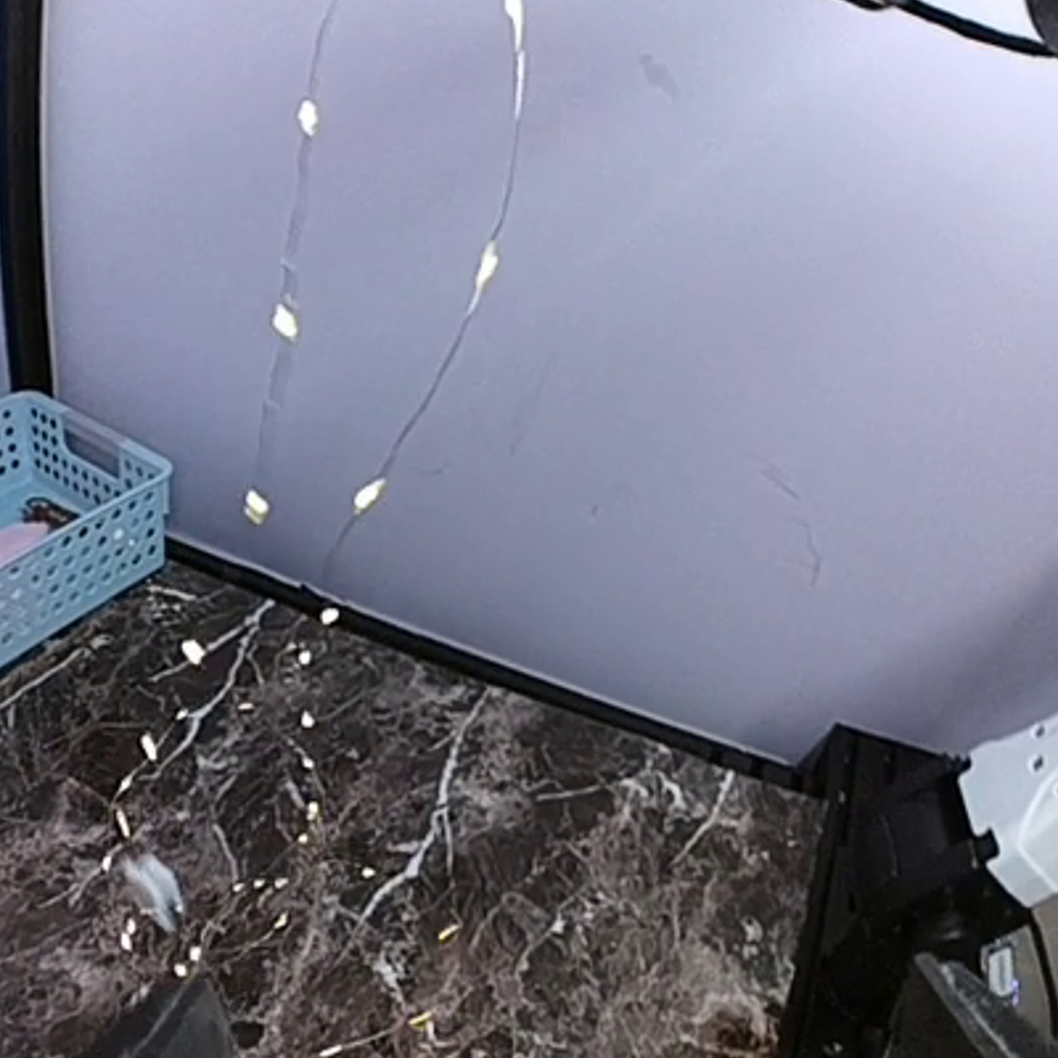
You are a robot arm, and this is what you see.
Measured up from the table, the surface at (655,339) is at 0.232 m.
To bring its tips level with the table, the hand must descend 0.315 m.
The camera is 0.410 m above the table.
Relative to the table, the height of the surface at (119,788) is 0.000 m.
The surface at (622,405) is 0.184 m above the table.
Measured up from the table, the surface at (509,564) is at 0.041 m.
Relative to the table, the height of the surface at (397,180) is 0.293 m.
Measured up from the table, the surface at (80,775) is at 0.000 m.
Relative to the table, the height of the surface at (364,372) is 0.155 m.
